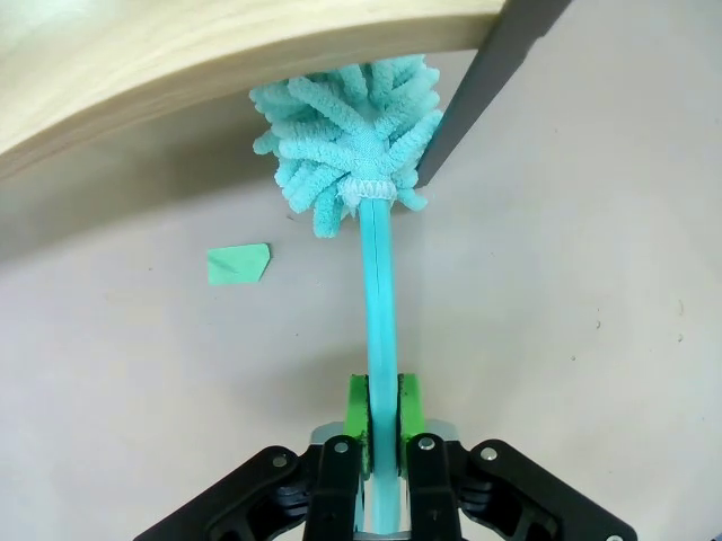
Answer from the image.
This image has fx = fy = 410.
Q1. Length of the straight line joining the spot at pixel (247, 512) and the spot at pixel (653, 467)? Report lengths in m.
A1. 0.314

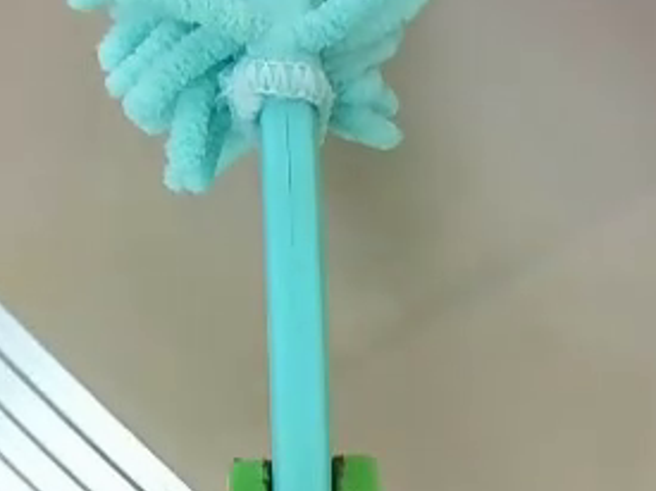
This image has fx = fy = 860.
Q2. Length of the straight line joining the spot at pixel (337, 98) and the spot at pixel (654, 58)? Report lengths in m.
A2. 0.254

